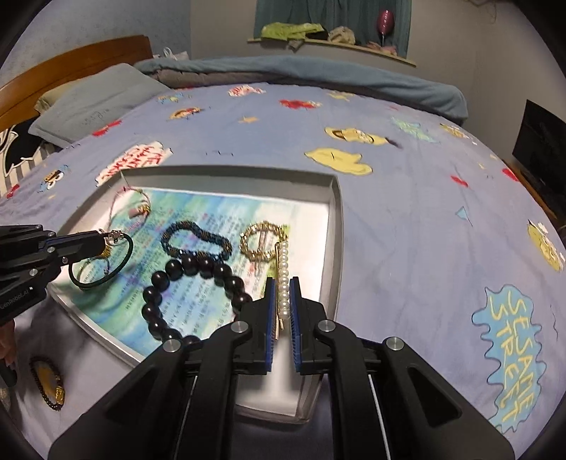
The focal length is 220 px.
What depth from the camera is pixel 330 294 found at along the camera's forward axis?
0.400ft

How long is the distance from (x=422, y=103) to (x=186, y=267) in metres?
1.082

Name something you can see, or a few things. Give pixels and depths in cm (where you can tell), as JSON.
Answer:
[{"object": "wooden headboard", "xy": [70, 71]}, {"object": "dark braided bracelet", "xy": [196, 239]}, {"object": "dark beaded bracelet", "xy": [47, 386]}, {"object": "thin black cord bracelet", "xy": [100, 265]}, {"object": "pearl clip", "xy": [283, 272], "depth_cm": 13.7}, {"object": "grey tray", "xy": [338, 226], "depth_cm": 15.4}]

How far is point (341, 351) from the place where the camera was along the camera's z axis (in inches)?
2.42

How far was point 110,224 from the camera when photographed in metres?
0.207

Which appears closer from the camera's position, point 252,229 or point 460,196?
point 252,229

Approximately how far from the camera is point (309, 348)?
67mm

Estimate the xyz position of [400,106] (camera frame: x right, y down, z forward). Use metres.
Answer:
(0.501, -0.522, 0.694)

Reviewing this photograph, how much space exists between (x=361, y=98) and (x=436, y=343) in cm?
89.6

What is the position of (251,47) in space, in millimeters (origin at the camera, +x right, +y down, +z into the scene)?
(-280, -1790, 1530)

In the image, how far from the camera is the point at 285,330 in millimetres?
125

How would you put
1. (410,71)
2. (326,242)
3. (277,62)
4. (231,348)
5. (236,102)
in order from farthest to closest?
(410,71) → (277,62) → (236,102) → (326,242) → (231,348)

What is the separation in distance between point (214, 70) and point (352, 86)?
0.670m

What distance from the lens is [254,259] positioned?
0.554 ft

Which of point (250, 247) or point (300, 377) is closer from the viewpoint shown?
point (300, 377)

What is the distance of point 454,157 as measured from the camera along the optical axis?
35.4cm

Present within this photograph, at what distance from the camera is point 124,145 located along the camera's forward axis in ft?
1.269

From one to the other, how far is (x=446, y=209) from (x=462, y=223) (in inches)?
1.14
